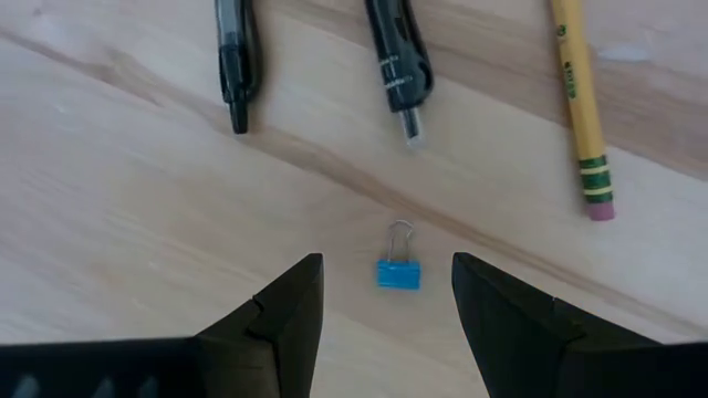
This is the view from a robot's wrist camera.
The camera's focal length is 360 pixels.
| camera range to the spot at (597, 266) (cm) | 11.8 |
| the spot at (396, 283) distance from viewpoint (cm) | 12.7 |
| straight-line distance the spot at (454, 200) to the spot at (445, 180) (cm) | 0.8 |
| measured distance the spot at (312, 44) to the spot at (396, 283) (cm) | 8.9 |
